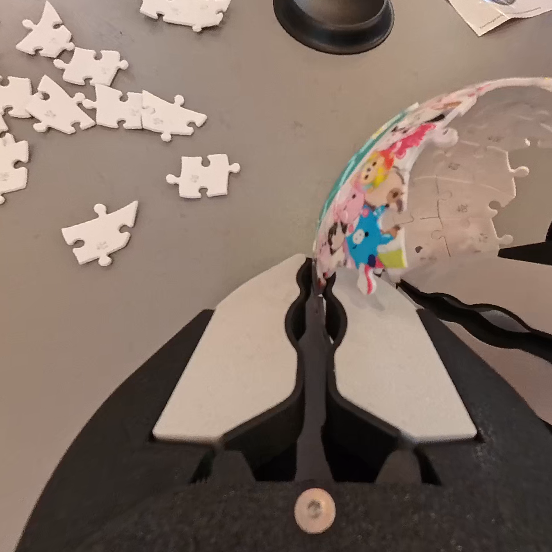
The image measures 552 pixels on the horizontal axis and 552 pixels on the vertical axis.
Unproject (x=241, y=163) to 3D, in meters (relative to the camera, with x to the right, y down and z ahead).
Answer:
(-0.018, -0.070, 0.209)

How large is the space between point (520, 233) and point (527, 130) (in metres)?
0.094

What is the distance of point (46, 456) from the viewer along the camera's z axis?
164mm

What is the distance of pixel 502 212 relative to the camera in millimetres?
195

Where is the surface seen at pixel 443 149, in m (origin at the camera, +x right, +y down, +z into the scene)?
(0.077, -0.058, 0.141)

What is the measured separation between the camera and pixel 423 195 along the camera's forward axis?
0.168 meters

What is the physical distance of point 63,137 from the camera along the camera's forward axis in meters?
0.216

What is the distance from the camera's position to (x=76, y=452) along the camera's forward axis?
0.066m

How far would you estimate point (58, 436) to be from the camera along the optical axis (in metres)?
0.166

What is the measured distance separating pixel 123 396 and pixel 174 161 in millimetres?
167

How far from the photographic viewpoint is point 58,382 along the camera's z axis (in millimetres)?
174

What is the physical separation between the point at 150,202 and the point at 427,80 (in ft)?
0.684

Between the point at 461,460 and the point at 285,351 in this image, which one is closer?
the point at 461,460

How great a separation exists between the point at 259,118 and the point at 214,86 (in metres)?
0.038

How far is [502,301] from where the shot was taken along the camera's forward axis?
0.125 meters

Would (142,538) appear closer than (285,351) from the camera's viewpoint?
Yes

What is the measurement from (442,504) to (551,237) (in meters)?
0.127

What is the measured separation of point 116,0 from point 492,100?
0.876ft

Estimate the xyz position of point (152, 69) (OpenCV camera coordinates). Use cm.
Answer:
(-7.6, -13.5, 23.1)

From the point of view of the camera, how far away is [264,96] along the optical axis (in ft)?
0.736
